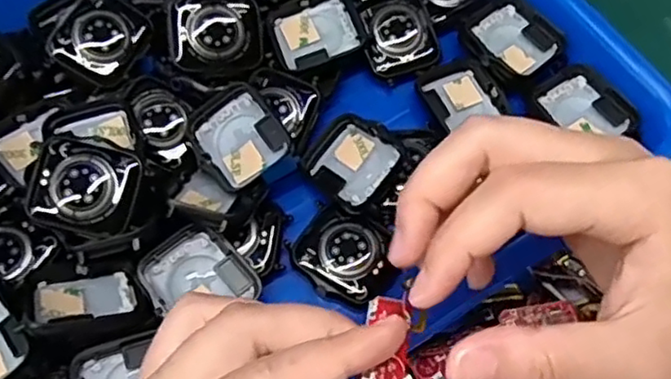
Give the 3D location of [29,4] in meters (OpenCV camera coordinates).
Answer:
(-0.142, -0.086, 0.307)

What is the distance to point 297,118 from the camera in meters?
0.285

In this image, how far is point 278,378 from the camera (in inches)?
6.54

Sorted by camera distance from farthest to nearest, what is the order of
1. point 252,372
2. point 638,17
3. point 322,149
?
1. point 638,17
2. point 322,149
3. point 252,372

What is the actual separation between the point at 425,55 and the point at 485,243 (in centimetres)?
15.2

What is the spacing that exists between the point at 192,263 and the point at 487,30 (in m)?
0.176

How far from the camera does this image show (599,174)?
0.175m

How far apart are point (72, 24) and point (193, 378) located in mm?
184

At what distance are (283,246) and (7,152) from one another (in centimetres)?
12.6

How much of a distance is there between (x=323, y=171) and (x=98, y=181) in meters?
0.093

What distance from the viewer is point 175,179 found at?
270mm

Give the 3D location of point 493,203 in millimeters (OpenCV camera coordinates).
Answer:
(43, 4, 174)

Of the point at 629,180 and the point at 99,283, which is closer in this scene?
the point at 629,180

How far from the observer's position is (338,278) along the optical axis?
26.2cm

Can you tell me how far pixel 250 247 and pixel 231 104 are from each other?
6.5 cm

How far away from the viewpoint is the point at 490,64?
0.977ft

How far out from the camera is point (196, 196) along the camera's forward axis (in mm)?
272

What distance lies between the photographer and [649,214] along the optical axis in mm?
174

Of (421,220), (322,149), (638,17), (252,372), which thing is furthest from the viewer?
(638,17)

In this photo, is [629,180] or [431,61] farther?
[431,61]

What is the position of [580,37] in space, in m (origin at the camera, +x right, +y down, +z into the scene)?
(0.116, -0.072, 0.302)

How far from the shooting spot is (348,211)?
0.271m
